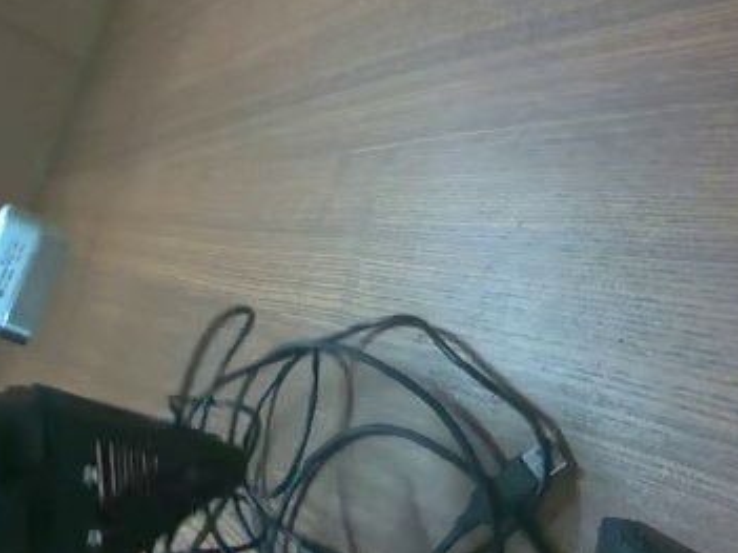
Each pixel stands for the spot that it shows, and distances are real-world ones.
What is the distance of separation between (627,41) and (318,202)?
0.618 feet

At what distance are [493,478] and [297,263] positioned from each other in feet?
0.62

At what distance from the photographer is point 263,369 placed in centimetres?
40.0

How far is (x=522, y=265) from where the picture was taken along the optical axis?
11.74 inches

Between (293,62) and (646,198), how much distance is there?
0.30m

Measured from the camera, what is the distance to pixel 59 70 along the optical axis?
2.862 feet

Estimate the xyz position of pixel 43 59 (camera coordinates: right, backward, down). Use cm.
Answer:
(-42.8, -85.8, -28.5)

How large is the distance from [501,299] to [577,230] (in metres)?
0.04

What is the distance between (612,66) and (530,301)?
0.342ft

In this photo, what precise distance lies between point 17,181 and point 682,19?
31.85 inches

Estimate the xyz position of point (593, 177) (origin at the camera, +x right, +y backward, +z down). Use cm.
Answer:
(8.9, -28.9, -4.0)

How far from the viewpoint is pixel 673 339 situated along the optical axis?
0.24 meters

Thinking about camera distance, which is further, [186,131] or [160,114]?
[160,114]

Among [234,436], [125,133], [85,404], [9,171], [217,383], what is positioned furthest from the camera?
[9,171]

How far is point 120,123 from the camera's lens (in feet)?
2.37

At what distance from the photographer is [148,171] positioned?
2.054ft

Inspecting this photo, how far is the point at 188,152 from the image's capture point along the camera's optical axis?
572 mm

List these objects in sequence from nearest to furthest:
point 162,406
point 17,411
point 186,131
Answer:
1. point 17,411
2. point 162,406
3. point 186,131

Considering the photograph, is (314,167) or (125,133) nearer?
(314,167)

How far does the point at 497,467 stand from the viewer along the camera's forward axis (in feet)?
0.90

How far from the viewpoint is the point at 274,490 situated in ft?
1.18

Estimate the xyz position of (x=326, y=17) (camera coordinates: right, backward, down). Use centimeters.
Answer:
(-3.1, -47.9, -17.9)

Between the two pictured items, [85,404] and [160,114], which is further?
[160,114]
